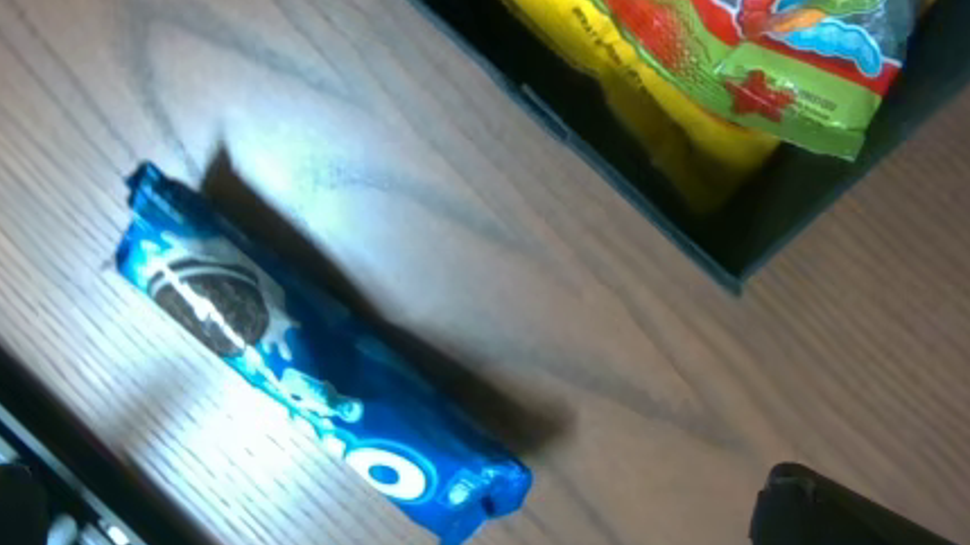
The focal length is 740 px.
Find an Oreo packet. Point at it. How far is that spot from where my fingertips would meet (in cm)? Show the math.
Where the fingertips would meet: at (392, 524), depth ≈ 9.5 cm
Oreo packet: at (301, 349), depth ≈ 26.7 cm
Ahead = object depth - fingertip depth = 26.7 - 9.5 = 17.2 cm
Right of the fingertips ≈ -3.3 cm
Down from the fingertips ≈ -0.1 cm
Straight-line distance = √(ahead² + right² + down²) = √(17.2² + (-3.3)² + (-0.1)²) = 17.5 cm
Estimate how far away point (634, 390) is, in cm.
28.2
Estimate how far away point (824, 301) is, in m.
0.261
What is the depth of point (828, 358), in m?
0.264
